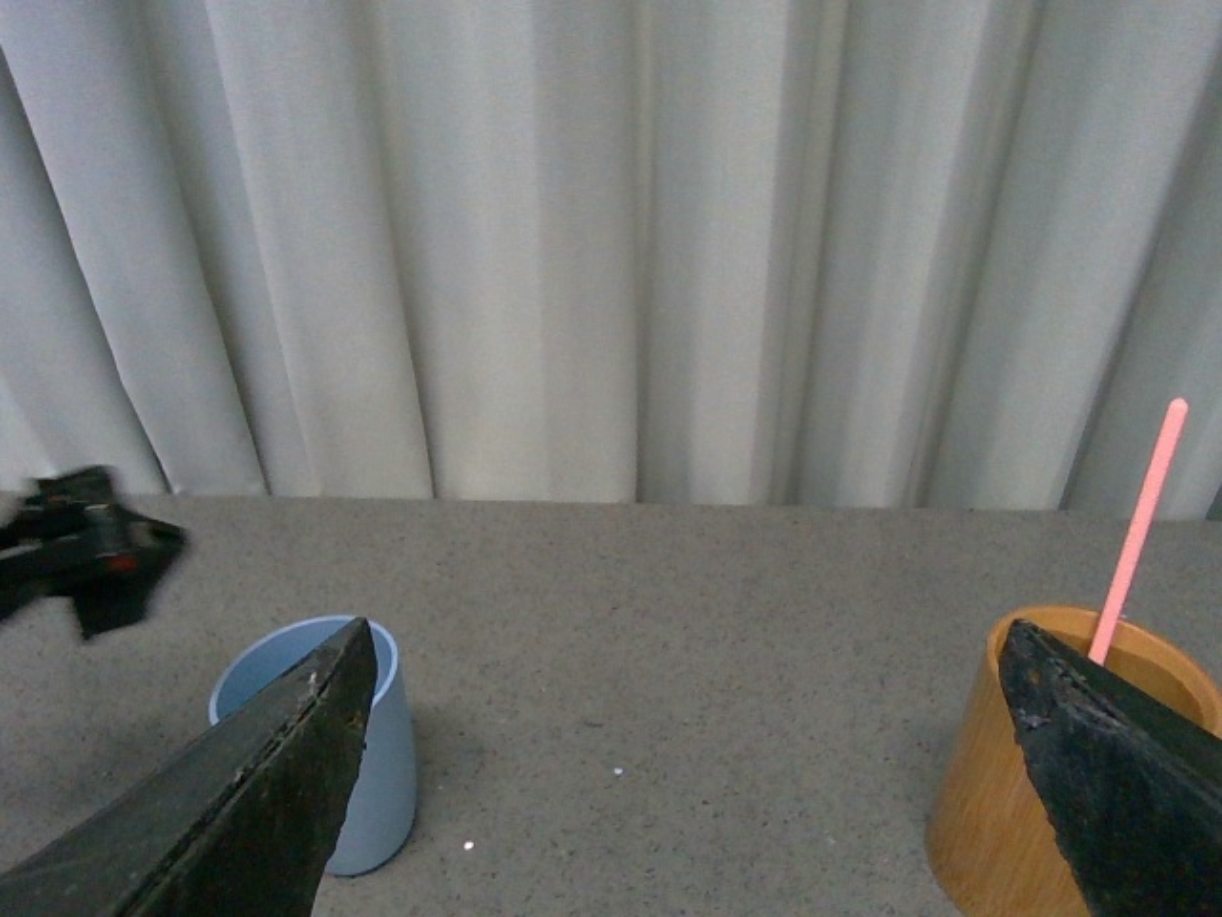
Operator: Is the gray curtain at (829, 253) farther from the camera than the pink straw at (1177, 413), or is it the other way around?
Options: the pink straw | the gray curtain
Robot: the gray curtain
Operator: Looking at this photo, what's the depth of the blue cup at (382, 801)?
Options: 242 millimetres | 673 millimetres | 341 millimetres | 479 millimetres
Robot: 341 millimetres
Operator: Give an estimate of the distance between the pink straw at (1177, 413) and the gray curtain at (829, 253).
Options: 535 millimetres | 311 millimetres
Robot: 311 millimetres
